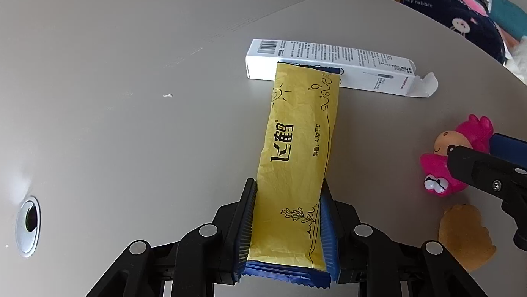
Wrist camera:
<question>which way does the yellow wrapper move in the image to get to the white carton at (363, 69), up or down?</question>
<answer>up</answer>
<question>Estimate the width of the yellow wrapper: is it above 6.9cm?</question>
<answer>No.</answer>
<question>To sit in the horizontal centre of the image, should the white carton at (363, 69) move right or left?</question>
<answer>left</answer>
